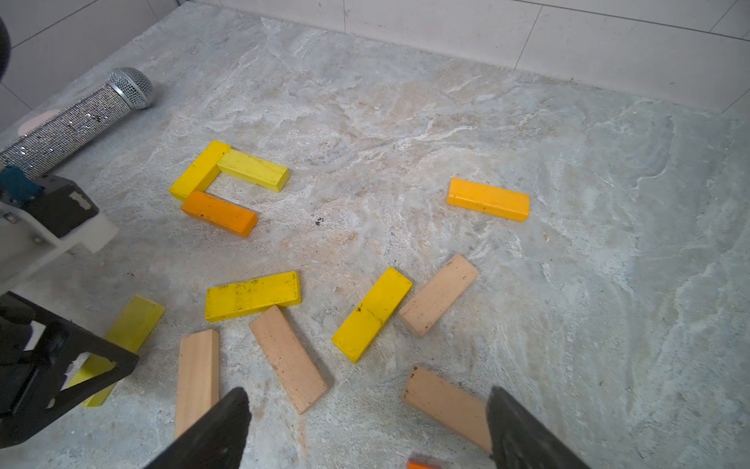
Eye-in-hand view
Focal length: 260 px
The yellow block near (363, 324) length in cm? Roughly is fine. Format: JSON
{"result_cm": 9}
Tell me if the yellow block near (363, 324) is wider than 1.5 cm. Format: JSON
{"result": true}
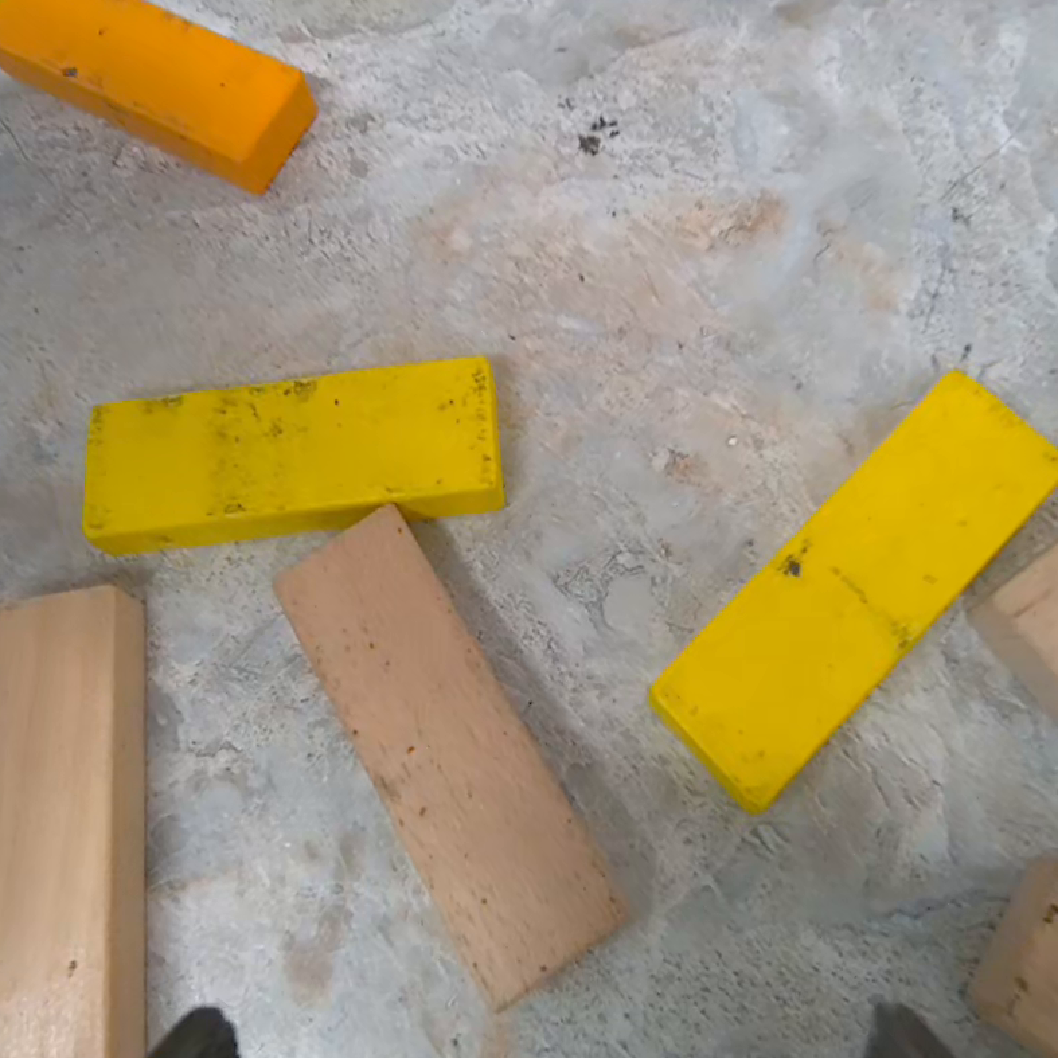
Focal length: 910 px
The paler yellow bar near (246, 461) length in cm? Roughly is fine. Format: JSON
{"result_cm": 9}
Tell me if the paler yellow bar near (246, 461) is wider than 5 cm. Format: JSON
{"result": false}
